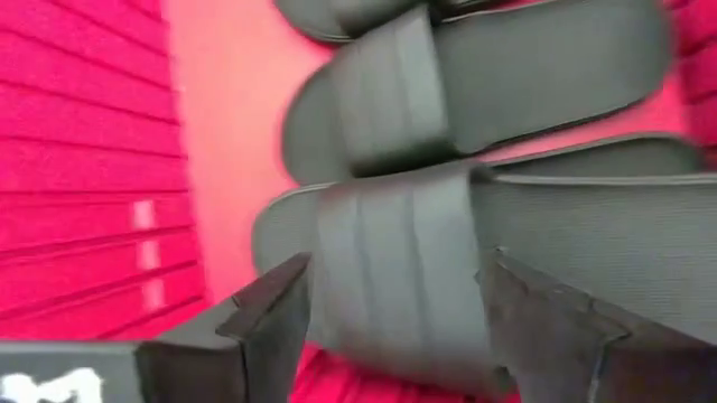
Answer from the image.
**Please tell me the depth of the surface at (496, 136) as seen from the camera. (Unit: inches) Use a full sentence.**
The surface at (496, 136) appears at a camera distance of 9.1 in.

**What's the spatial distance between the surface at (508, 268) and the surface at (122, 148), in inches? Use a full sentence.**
The surface at (122, 148) lies at a distance from the surface at (508, 268) of about 11.6 in.

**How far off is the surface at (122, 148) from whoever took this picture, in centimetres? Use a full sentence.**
The surface at (122, 148) appears at a camera distance of 27.8 cm.

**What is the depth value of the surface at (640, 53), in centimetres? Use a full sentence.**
The surface at (640, 53) sits 21.1 cm from the camera.

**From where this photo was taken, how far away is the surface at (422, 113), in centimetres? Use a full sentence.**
In camera coordinates, the surface at (422, 113) has a depth of 21.7 cm.

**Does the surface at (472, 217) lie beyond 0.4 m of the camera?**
Nope.

